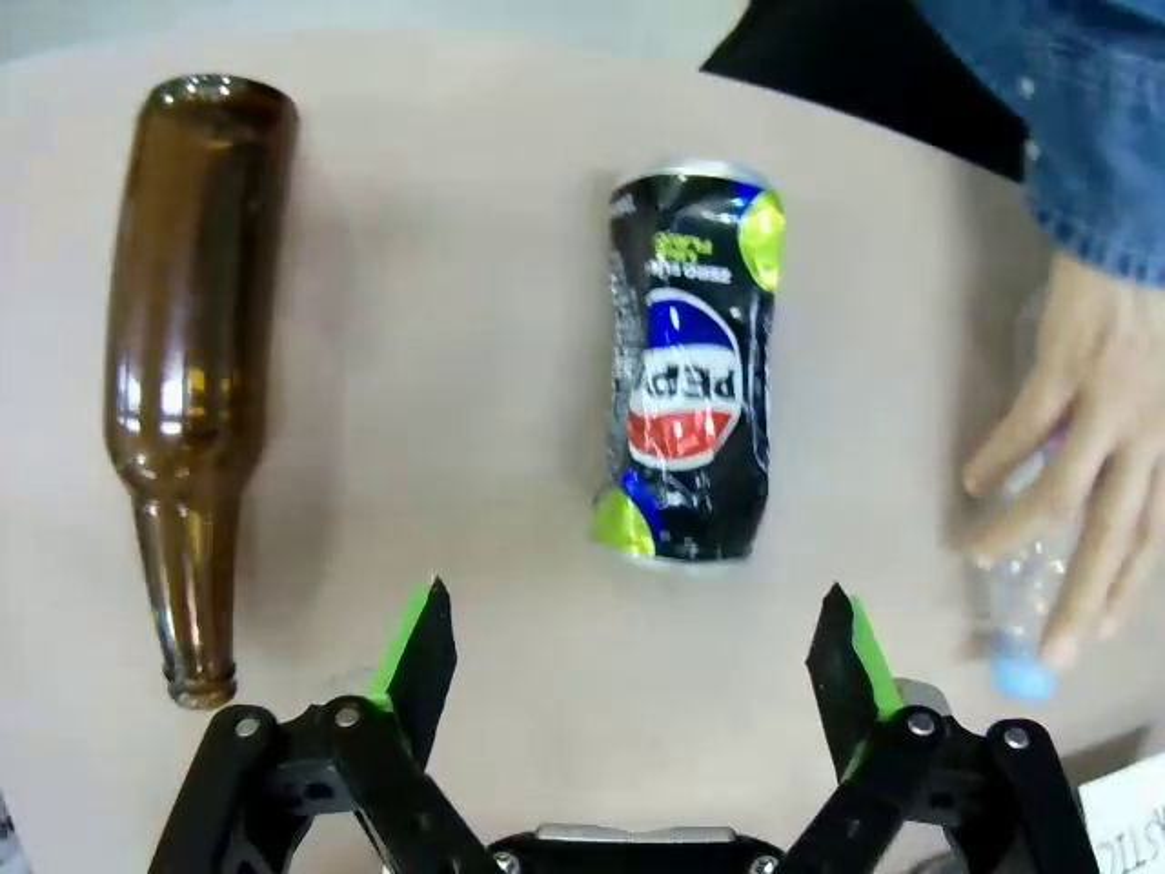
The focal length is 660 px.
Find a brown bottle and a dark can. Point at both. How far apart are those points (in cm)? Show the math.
Brown bottle: at (192, 346), depth ≈ 15.9 cm
Dark can: at (696, 365), depth ≈ 17.6 cm
Offset in the image plane ≈ 13.8 cm
Depth offset = 17.6 - 15.9 = 1.7 cm
Total distance = √(offset in the image plane² + depth offset²) = √(13.8² + 1.7²) = 13.9 cm
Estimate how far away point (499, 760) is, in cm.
23.9
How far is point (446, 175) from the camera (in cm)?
20.7
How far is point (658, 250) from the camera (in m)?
0.172
